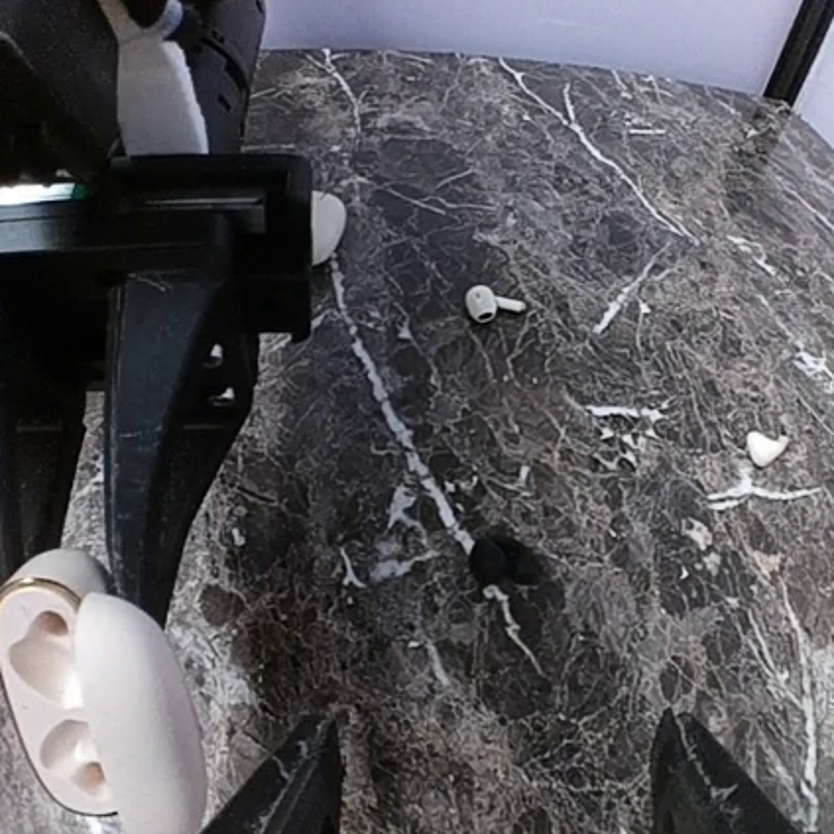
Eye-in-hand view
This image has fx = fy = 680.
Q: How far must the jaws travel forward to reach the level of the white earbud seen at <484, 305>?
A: 26 centimeters.
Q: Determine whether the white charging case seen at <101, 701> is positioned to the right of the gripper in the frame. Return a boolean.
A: False
